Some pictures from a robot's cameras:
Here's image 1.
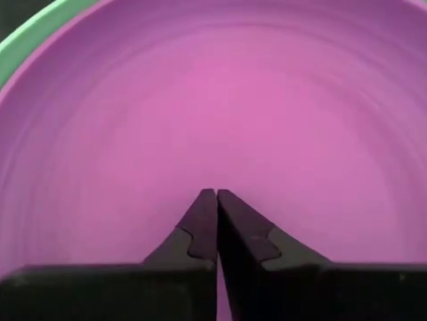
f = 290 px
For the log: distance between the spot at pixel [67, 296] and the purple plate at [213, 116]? 9.6 cm
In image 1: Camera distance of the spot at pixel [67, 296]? 3.3 cm
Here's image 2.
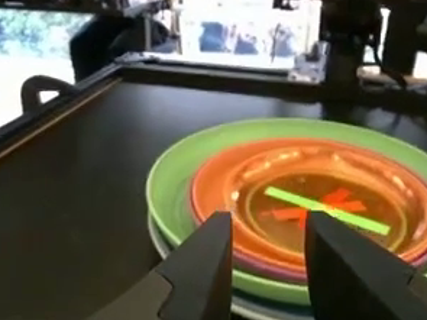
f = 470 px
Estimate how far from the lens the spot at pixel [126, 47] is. 258.0 cm
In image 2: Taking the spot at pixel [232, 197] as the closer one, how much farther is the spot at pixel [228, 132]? 9.4 cm
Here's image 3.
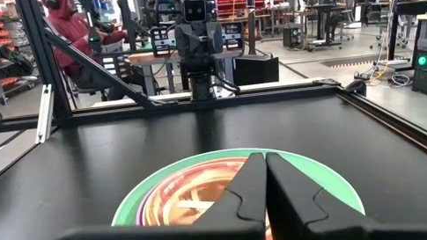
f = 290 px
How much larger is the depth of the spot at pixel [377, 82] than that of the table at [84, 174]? 302.7 cm
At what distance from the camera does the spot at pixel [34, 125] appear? 75.3 cm
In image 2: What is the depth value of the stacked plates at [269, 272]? 27.9 cm
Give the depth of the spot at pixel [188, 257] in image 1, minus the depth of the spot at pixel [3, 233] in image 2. -32.1 cm
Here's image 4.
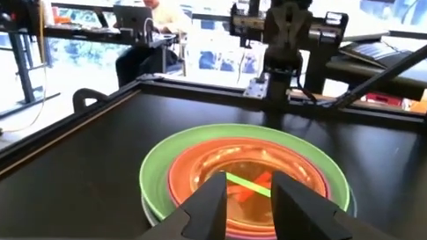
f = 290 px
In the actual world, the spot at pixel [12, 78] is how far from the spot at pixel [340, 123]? 386.0 cm
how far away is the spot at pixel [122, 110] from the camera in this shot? 63.2 cm
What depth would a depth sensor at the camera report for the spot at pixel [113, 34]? 206.1 cm
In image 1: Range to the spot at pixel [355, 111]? 12.7 cm
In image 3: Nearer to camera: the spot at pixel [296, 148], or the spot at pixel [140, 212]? the spot at pixel [140, 212]
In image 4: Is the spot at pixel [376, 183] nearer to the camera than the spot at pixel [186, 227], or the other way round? the spot at pixel [186, 227]
